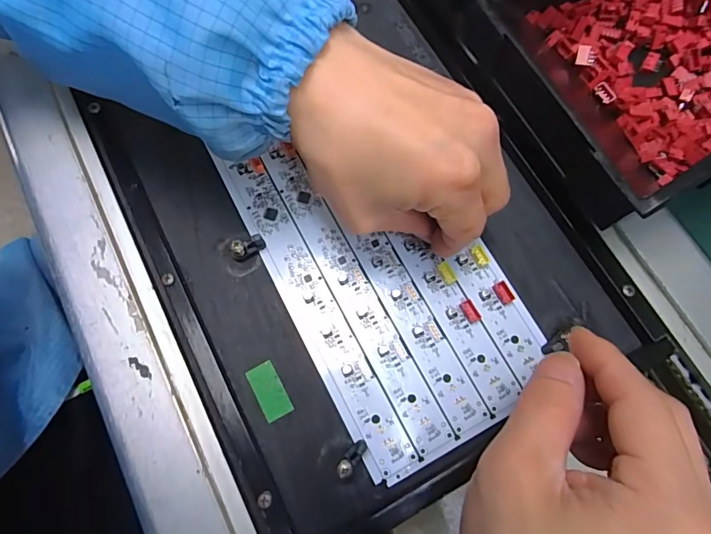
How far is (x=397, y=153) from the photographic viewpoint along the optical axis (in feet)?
0.560

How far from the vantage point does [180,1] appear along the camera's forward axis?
0.482 ft

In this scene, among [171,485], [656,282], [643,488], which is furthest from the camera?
[656,282]

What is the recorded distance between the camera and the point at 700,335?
23.7 centimetres

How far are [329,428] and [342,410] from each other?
1.2cm

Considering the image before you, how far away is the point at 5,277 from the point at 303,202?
36.5 centimetres

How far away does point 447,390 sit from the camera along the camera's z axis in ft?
0.775

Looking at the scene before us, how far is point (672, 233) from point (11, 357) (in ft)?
1.691

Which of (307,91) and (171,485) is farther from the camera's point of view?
(171,485)

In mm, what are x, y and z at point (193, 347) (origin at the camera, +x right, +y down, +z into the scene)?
(-87, 43, 233)

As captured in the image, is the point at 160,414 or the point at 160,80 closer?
the point at 160,80

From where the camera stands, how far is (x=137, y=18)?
0.151 meters

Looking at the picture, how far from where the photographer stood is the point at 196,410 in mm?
232

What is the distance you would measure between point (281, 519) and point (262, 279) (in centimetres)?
12.4

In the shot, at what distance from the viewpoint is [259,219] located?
0.865 feet

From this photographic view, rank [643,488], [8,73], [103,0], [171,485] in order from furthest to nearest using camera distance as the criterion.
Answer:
[8,73], [171,485], [103,0], [643,488]

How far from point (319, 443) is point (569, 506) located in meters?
0.128

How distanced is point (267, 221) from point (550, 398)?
179 millimetres

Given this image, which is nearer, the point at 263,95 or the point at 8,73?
the point at 263,95

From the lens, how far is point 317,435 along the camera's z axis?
23.1cm

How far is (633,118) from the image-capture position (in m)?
0.259

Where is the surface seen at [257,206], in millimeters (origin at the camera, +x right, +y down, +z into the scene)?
(-60, -37, 266)

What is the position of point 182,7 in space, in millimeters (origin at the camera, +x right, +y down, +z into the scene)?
(-59, -88, 147)
